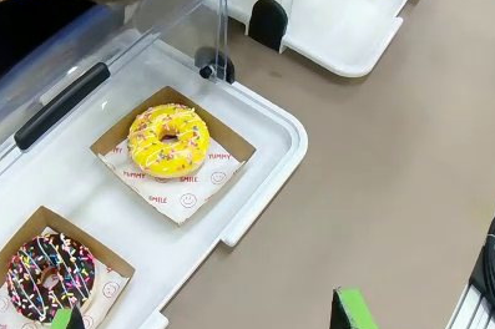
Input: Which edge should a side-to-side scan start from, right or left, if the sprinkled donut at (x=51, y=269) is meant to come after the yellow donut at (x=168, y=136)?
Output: right
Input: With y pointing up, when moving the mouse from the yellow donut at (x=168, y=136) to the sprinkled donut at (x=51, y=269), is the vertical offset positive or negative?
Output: negative
